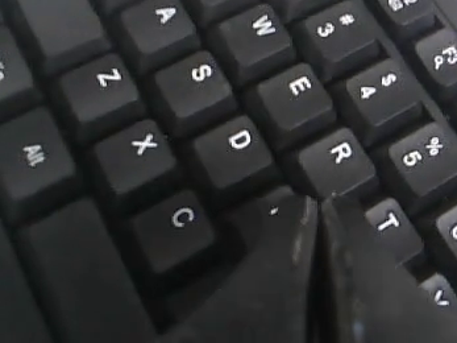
Q1. Is the keyboard @ (154, 82) inside 0.1 m of the manipulator's finger tips? True or false?
A1. True.

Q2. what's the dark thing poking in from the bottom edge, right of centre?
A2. looks like the gripper's fingers

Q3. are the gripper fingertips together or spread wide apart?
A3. close together, nearly shut

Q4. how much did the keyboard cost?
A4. can't tell from a photo

